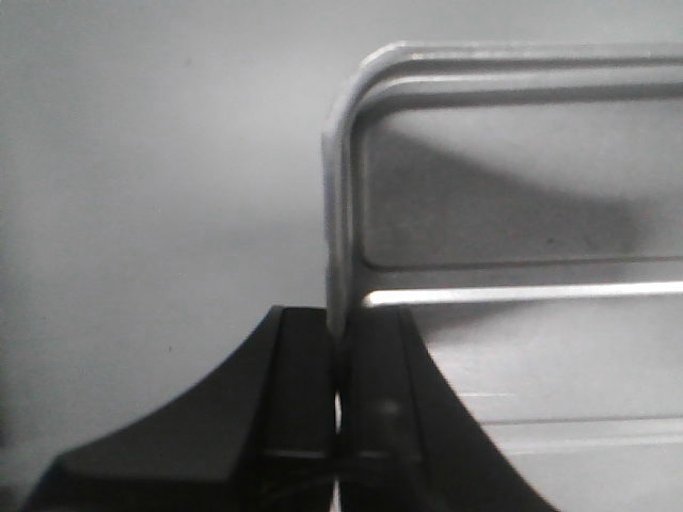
Find the distance between the spot at pixel column 400, row 267 and the camera. Round it. Somewhere near 15 cm.
Compute the norm of the vector from the spot at pixel column 464, row 249 to the spot at pixel column 176, row 428. Round it. Looks like 10 cm.
Depth comparison between the spot at pixel column 176, row 428 and the spot at pixel column 402, row 289: which is farther? The spot at pixel column 402, row 289.
distance from camera to the spot at pixel column 455, row 96? Round it. That's 14 cm.
Compare the spot at pixel column 572, row 431 with the spot at pixel column 464, row 249: which one is closer to the camera? I'd say the spot at pixel column 464, row 249.
For this image, determine the depth of the spot at pixel column 385, row 184. Round it. 14 cm from the camera.
What is the true 3D distance from the spot at pixel column 402, row 289 to the spot at pixel column 572, row 431? Round it. 9 cm
